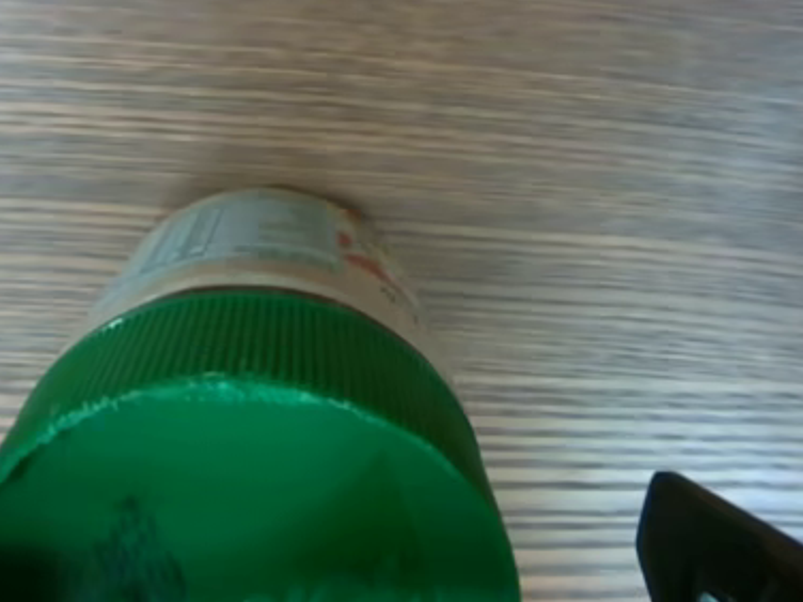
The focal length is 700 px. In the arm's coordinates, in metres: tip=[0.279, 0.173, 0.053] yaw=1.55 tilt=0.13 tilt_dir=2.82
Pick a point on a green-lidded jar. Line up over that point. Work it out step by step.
Green-lidded jar: at (233, 489)
Spot straight below the gripper: (318, 504)
Offset right in the image: about -0.009 m
Offset up in the image: about 0.016 m
Image right, in the arm's axes = (cos(yaw), sin(yaw)) = (cos(1.55), sin(1.55)) = (0.021, 1.000)
Image up, in the arm's axes = (-sin(yaw), cos(yaw)) = (-1.000, 0.021)
Move = offset right * image right + offset up * image up = -0.009 * (0.021, 1.000) + 0.016 * (-1.000, 0.021) = (-0.016, -0.009) m
New position = tip + move = (0.279, 0.173) + (-0.016, -0.009) = (0.263, 0.164) m
Distance to move = sqrt((-0.016)^2 + (-0.009)^2) = 0.018 m
Lined up to begin with (within 0.02 m)? 0.018 < 0.02, so yes
